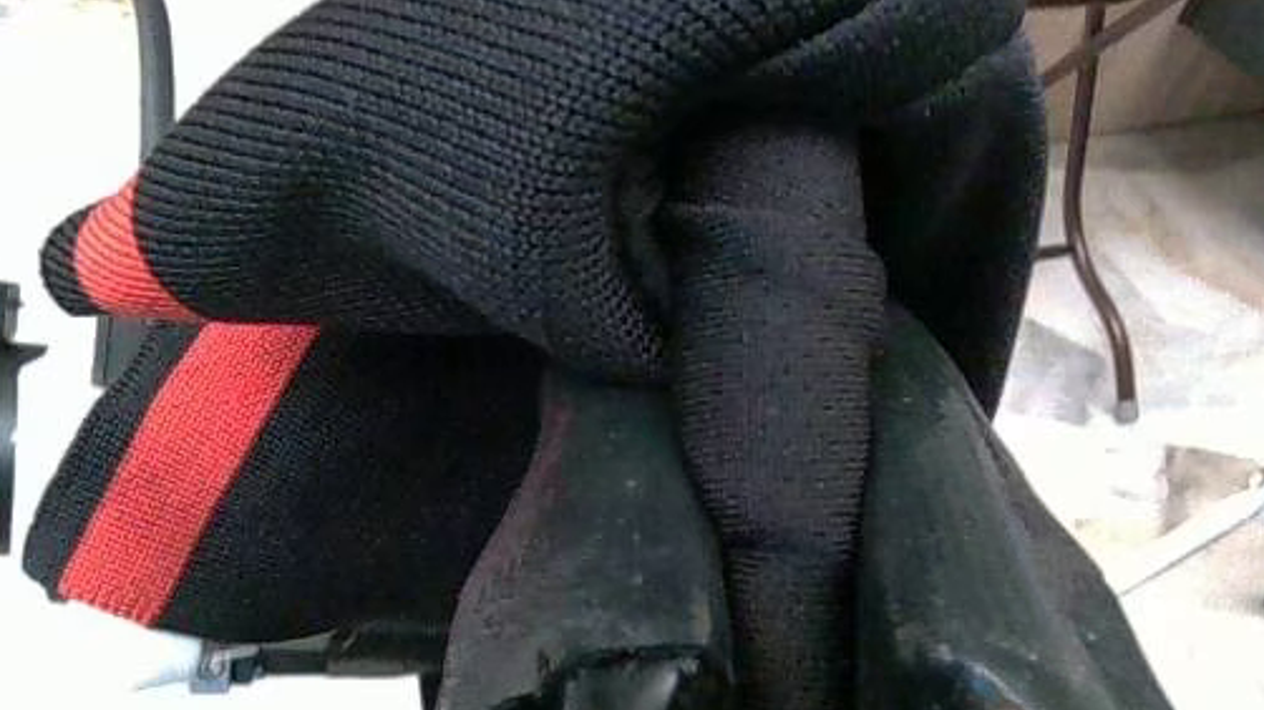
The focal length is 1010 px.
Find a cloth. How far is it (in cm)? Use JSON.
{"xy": [638, 127], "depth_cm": 6.3}
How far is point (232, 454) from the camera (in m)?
0.116
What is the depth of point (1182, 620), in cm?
104.7
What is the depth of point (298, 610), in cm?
12.8
